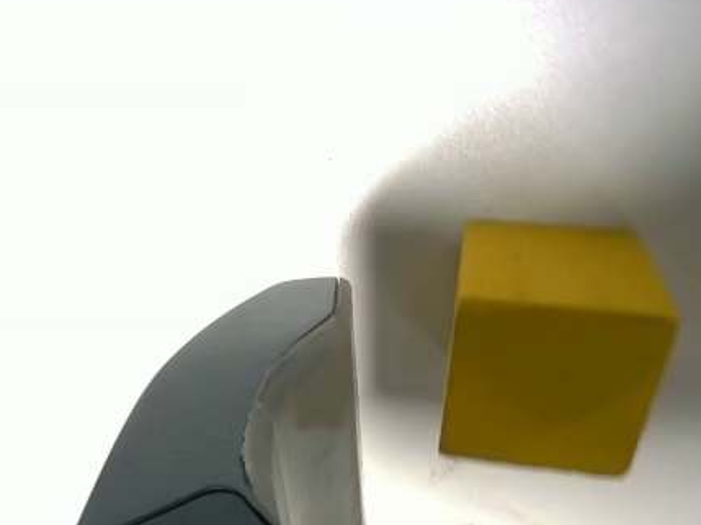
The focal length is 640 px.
Width across the solid yellow cube seen at (566, 311), please. Answer in cm. A rough figure will do.
Answer:
4
